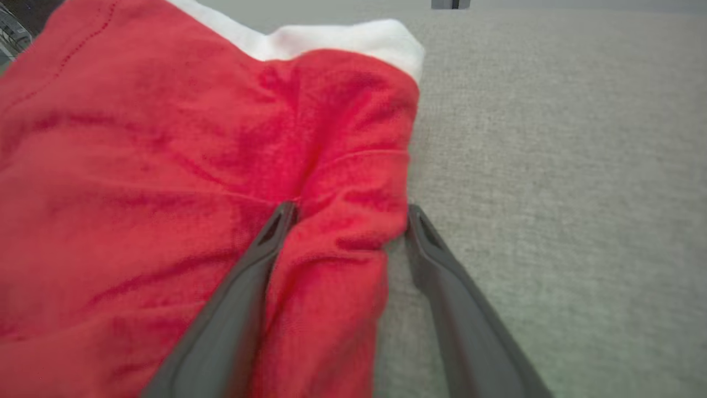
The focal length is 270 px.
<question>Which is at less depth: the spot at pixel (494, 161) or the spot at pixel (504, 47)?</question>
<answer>spot at pixel (494, 161)</answer>
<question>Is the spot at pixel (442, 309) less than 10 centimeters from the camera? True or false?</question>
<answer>True.</answer>
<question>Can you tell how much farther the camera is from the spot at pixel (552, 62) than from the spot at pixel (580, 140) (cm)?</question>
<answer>3.8</answer>
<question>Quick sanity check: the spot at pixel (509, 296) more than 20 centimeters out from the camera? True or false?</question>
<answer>False.</answer>
